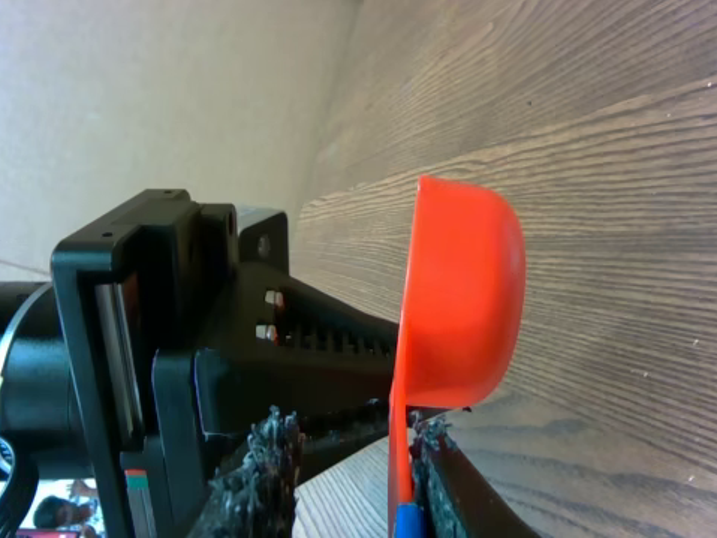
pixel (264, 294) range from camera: 5.7 inches
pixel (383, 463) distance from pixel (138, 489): 11.1 inches
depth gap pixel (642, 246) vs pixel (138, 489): 4.2 inches
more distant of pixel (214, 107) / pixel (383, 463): pixel (214, 107)
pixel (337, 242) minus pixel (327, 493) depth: 6.4 inches
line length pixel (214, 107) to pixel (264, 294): 26.4 inches
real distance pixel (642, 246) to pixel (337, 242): 16.2 inches
